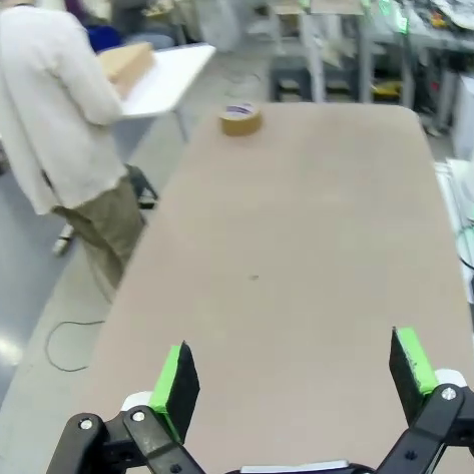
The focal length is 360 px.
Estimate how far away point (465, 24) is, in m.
1.592
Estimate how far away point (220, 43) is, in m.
3.505
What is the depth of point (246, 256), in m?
0.631
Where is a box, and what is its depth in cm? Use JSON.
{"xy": [125, 63], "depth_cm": 115.0}
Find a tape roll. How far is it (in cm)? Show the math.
Location: (242, 118)
Endpoints: (220, 119), (262, 119)
Size in the image = 262 − 220 = 42 px
Actual size ≈ 10.2 cm
Depth = focal length × actual size / size in the image = 360 × 10.2 / 42 = 87.4 cm
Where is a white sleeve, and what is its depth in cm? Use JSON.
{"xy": [79, 70], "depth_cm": 76.9}
